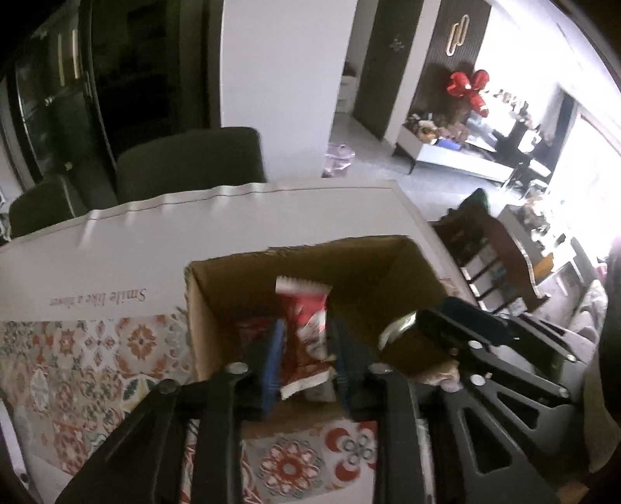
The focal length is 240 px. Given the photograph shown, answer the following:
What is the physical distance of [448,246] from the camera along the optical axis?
2.059ft

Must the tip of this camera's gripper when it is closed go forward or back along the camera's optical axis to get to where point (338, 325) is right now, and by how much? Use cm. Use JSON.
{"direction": "back", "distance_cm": 1.9}

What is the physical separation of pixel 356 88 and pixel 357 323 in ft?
11.21

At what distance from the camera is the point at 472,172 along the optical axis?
2.16m

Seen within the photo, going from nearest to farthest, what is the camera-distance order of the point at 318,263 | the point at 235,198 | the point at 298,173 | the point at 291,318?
the point at 291,318 < the point at 318,263 < the point at 235,198 < the point at 298,173

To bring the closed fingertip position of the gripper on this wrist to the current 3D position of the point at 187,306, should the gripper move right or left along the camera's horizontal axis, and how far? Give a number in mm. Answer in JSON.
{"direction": "left", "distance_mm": 92}

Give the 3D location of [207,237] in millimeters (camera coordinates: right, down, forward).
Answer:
(-180, -46, 399)

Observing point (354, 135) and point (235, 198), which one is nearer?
point (235, 198)

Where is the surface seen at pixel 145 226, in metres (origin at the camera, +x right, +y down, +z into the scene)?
(-0.325, -0.074, 0.395)

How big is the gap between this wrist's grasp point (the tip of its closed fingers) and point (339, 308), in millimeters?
216

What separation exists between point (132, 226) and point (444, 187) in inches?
98.18

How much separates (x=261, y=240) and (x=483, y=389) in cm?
38.8

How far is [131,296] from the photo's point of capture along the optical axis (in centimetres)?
30.9

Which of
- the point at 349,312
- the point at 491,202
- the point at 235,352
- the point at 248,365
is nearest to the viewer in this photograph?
the point at 248,365

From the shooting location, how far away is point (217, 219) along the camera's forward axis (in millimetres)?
427

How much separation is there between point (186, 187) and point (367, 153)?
2177 millimetres

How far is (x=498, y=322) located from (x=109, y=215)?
65.9 centimetres

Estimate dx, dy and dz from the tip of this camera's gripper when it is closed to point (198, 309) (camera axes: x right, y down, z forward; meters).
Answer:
(-0.094, 0.005, 0.059)

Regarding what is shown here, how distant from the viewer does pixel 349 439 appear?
0.24m

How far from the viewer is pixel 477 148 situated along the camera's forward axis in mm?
2154

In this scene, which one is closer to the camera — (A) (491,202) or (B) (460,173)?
(A) (491,202)

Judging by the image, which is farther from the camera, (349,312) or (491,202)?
(491,202)

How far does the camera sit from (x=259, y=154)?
0.50 m

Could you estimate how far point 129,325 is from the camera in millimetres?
281

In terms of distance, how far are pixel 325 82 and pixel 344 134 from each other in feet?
5.39

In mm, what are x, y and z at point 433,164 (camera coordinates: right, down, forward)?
(1310, -1031, 2080)

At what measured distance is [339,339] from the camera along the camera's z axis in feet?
0.33
